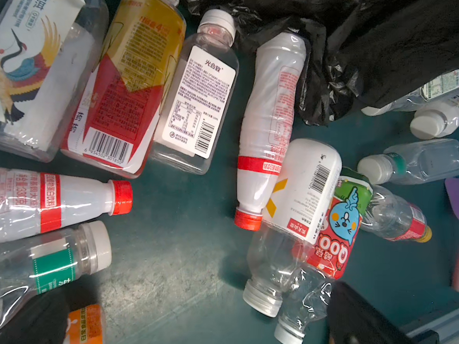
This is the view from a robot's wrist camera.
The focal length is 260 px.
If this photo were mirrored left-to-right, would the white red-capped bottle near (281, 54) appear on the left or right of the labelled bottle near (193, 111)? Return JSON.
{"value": "left"}
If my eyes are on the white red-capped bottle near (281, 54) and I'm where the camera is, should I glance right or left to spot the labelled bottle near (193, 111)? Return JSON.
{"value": "left"}
